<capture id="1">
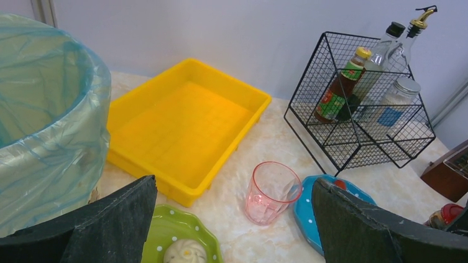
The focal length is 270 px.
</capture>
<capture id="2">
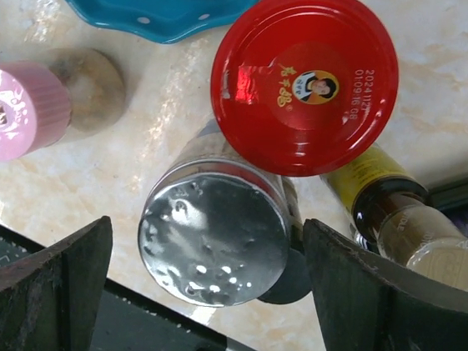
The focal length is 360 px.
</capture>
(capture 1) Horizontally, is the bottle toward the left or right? right
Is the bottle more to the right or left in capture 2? left
